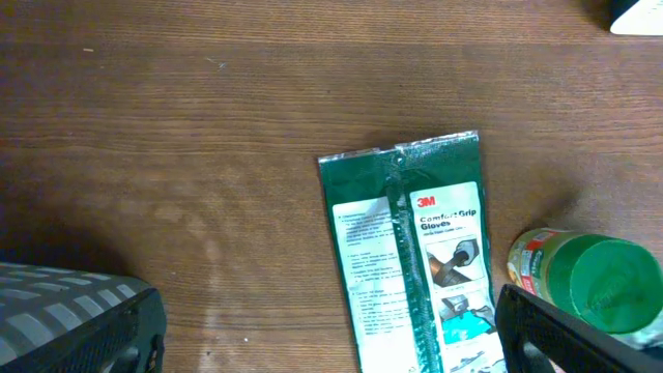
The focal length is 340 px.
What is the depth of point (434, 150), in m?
0.299
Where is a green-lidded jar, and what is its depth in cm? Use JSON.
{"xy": [593, 273], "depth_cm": 22.7}
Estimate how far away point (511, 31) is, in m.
0.319
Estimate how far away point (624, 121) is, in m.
0.316
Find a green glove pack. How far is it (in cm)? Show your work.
Location: (404, 191)
Endpoints: (341, 268), (488, 251)
Span in pixels = √((488 − 341)² + (268 − 251)²) = 148 px
Actual span ≈ 13.3 cm
Distance = focal length × actual span / span in pixels = 340 × 13.3 / 148 = 30.6 cm
